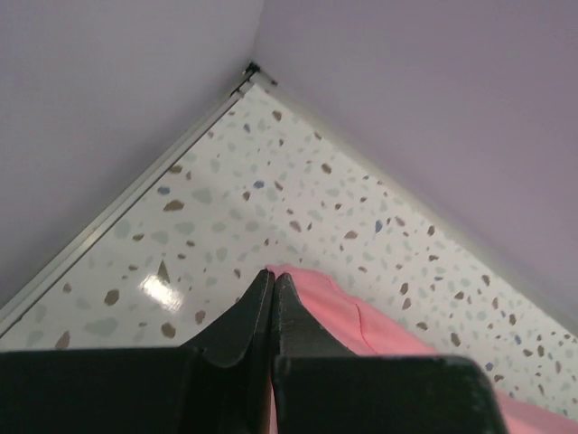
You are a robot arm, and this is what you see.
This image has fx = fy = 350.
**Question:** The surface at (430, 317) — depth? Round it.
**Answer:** 54 cm

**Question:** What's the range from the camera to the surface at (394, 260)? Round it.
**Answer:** 55 cm

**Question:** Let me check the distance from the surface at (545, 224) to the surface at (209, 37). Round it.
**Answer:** 54 cm

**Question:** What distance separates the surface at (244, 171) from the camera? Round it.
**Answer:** 51 cm

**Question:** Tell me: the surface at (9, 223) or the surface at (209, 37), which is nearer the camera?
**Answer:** the surface at (9, 223)

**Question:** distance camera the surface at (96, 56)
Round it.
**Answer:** 28 cm

